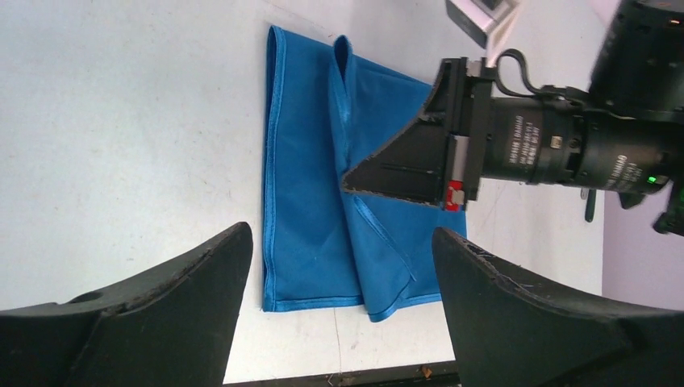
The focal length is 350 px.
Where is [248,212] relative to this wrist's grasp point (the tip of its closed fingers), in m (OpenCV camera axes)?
(-0.073, -0.004, 0.122)

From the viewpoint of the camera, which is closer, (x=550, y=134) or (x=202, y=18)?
(x=550, y=134)

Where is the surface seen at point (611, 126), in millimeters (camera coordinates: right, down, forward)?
(154, -39, 198)

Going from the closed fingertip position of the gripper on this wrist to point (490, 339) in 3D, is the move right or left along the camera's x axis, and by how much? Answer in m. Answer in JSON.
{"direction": "right", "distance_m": 0.040}

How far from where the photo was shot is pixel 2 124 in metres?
0.190

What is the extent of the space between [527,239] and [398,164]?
382 millimetres

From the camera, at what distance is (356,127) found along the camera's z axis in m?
0.330

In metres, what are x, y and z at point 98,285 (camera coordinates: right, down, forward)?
(-0.152, 0.056, 0.212)

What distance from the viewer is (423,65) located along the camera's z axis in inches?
15.79

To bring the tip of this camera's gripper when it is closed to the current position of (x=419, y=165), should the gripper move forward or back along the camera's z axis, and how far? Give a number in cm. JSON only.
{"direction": "forward", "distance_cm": 9.9}

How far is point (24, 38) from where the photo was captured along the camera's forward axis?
0.197 m

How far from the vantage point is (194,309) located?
0.314 ft

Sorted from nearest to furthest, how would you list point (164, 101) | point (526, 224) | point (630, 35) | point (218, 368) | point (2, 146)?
point (218, 368)
point (630, 35)
point (2, 146)
point (164, 101)
point (526, 224)

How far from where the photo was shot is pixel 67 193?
0.674 feet

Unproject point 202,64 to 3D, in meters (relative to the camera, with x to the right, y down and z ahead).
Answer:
(-0.104, -0.096, 0.254)

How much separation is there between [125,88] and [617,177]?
311 mm

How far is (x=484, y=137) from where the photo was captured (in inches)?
8.36

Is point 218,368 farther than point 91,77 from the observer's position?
No

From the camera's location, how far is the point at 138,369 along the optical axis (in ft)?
0.231

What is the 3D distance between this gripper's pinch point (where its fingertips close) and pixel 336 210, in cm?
17.0

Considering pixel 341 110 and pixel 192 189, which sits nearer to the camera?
pixel 192 189

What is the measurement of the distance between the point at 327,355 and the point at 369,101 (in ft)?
0.798

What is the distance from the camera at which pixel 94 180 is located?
8.40 inches

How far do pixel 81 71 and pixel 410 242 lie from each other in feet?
1.021

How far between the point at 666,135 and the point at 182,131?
29.8 centimetres

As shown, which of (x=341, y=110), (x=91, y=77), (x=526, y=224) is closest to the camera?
(x=91, y=77)

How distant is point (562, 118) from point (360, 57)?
0.197 meters
